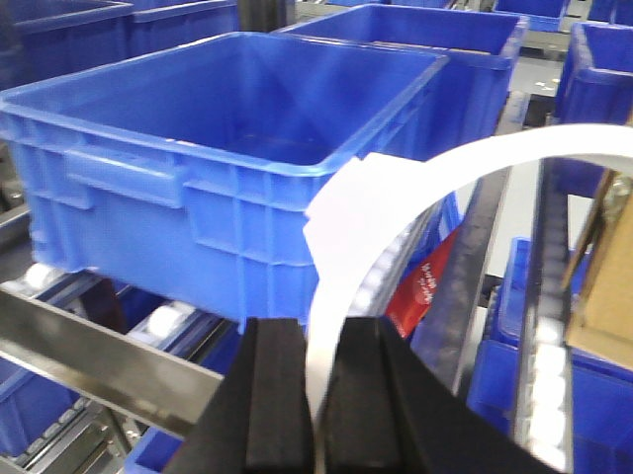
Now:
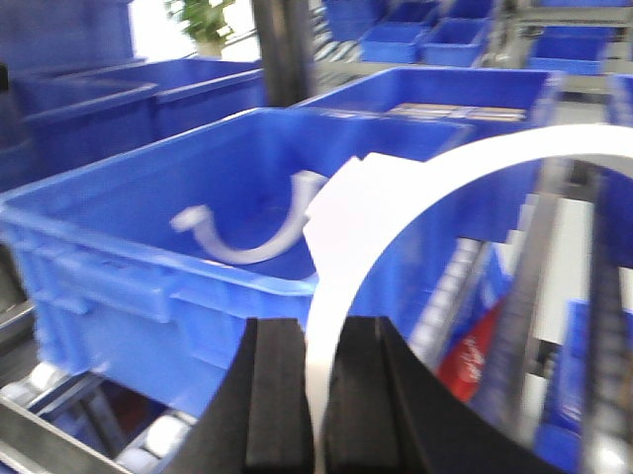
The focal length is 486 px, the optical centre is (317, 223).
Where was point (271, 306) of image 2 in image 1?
[281, 192]
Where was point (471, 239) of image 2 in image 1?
hidden
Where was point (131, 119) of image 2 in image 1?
[106, 37]
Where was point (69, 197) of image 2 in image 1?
[64, 100]
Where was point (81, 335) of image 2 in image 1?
[82, 231]
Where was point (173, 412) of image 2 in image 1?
[171, 303]
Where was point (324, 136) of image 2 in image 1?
[306, 63]
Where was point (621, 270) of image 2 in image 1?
[570, 198]
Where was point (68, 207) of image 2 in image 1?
[63, 111]
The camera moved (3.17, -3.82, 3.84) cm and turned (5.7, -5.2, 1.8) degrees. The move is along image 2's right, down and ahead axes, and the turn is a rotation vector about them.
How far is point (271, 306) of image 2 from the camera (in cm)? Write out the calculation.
Match in image 1: (281, 192)
Lens distortion: small
Corrected for the turn = (281, 192) rotated by (-5.7, 5.2, -1.8) degrees = (325, 241)
Parallax in y = 241 - 306 = -65 px
Pixels from centre = 241 - 223 = 18 px
Depth = (focal length · move down - pixels from centre · move ahead) / parallax = (486 · (-3.82) - 18 · 3.84) / (-65) = (-1856.52 - 69.12) / (-65) = -1925.64 / (-65) = 29.6 cm
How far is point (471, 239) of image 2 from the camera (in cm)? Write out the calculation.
Match in image 1: hidden, so can't triangulate
Estimated depth ≈ 67.0 cm
